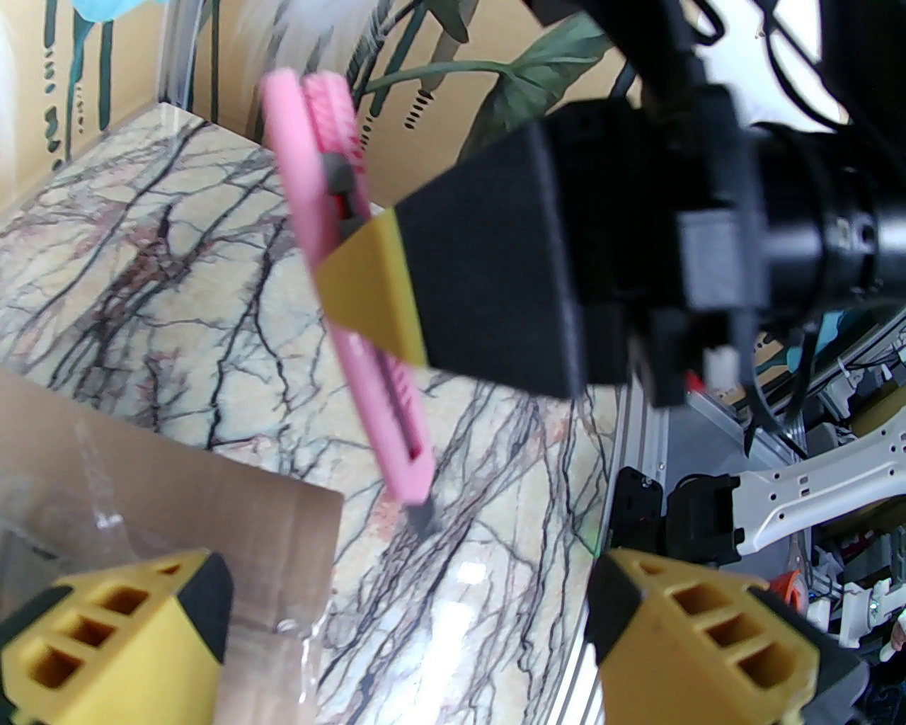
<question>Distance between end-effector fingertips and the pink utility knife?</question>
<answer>The pink utility knife sits 11.5 centimetres from the gripper's fingertips.</answer>
